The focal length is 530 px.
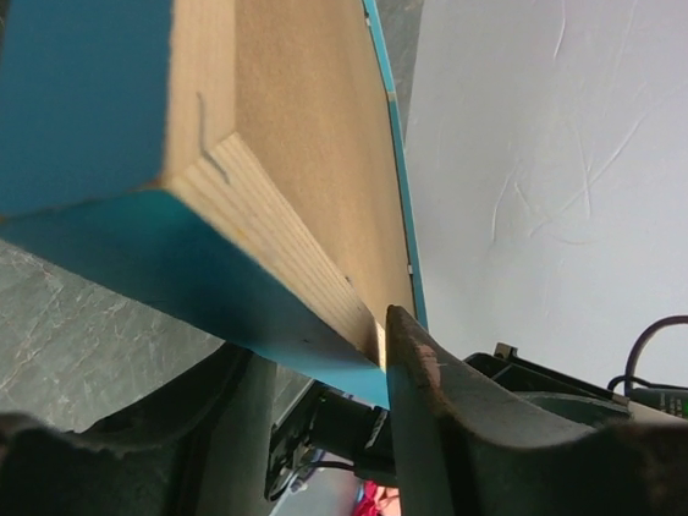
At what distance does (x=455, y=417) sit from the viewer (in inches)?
2.85

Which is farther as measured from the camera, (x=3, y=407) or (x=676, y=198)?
(x=676, y=198)

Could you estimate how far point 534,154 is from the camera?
0.690 m

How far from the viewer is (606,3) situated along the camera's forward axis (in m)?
0.592

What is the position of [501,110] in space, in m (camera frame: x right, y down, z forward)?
(0.204, -0.190, 0.681)

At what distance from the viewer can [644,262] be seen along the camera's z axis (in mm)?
697

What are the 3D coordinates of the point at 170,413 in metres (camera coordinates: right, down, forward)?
(-0.025, 0.022, 0.075)

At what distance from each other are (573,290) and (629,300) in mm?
72

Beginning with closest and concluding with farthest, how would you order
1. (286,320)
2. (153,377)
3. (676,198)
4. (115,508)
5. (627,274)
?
(115,508)
(286,320)
(153,377)
(676,198)
(627,274)

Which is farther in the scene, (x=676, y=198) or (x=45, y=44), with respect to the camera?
(x=676, y=198)

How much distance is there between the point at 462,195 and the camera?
74.7cm

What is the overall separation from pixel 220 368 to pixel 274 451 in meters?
0.455

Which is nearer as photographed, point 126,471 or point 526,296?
point 126,471

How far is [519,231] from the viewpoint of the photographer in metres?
0.740

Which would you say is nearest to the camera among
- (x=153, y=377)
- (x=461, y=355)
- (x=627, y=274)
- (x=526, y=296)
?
(x=153, y=377)

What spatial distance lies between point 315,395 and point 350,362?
470mm

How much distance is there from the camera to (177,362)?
1.105 ft

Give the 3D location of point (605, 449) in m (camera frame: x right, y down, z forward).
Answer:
(0.017, 0.012, 0.034)

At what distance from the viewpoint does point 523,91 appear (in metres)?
0.661

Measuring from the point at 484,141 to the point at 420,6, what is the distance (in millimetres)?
190

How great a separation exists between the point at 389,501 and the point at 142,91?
3.495ft

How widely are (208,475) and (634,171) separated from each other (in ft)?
2.348

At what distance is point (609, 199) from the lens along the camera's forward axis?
68.0cm
